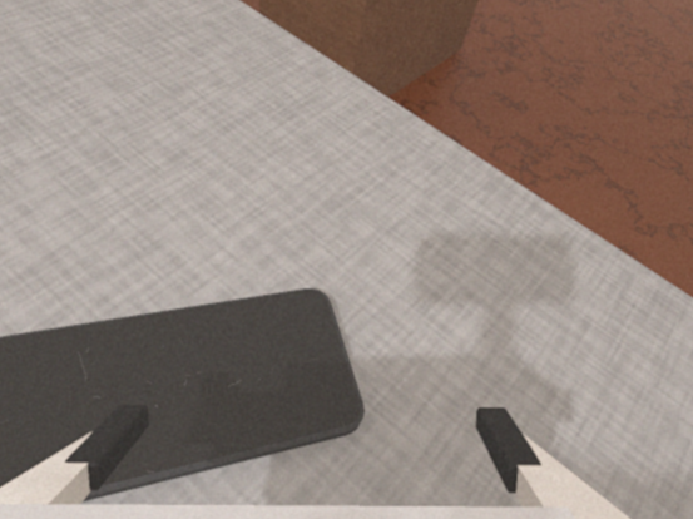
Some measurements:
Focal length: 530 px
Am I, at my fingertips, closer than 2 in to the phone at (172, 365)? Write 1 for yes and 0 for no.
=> 0
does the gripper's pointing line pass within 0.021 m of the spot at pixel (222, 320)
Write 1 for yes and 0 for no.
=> 0
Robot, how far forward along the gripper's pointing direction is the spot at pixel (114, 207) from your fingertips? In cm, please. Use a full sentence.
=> The approach depth from the fingertips to the spot at pixel (114, 207) is about 11.5 cm.
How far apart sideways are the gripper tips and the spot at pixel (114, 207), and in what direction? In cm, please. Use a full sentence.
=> With respect to the gripper tips, the lateral displacement of the spot at pixel (114, 207) is 10.4 cm left.
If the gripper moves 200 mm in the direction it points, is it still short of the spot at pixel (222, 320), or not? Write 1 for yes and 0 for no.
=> 0
